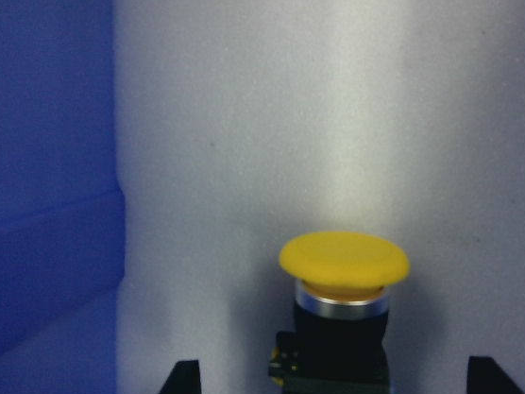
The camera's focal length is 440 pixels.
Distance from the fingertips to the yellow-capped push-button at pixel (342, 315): 4.3 centimetres.
